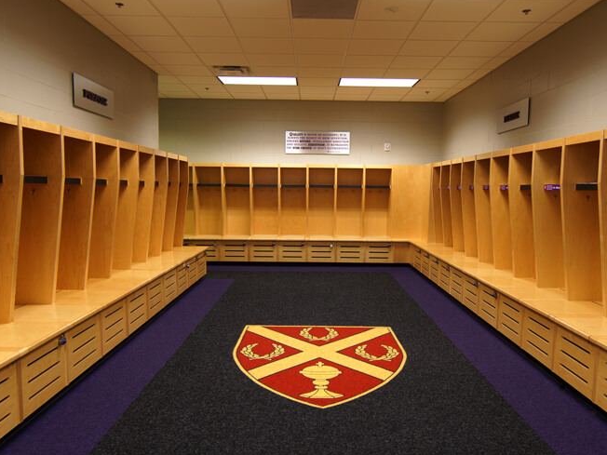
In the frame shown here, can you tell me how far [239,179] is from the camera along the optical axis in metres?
6.42

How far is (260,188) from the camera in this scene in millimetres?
6381

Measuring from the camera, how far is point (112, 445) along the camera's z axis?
1727 millimetres

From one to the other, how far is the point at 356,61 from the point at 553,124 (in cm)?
231

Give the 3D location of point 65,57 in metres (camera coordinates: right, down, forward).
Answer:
(-2.15, -1.54, 3.31)

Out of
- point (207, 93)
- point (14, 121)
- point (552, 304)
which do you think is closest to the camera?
point (14, 121)

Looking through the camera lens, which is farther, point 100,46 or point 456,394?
point 100,46

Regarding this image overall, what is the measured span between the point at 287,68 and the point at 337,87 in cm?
116

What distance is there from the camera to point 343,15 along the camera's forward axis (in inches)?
128

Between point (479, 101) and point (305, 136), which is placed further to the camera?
point (305, 136)

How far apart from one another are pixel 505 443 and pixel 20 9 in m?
4.28

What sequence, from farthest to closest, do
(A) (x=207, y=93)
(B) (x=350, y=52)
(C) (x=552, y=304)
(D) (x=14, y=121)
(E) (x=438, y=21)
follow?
(A) (x=207, y=93)
(B) (x=350, y=52)
(E) (x=438, y=21)
(C) (x=552, y=304)
(D) (x=14, y=121)

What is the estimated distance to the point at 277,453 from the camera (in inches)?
65.1

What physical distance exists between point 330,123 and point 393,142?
1.21m

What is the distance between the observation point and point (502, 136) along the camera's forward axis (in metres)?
4.40

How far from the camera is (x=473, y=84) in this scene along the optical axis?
522cm

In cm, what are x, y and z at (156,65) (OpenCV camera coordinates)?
(-193, -214, 479)

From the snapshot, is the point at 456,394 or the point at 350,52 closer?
the point at 456,394

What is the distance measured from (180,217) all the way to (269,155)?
2220 mm

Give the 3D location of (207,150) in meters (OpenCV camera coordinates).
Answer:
(-1.76, -1.42, 6.63)

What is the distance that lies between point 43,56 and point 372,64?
343 cm

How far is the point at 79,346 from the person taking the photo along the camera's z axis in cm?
227

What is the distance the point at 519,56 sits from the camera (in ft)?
13.2
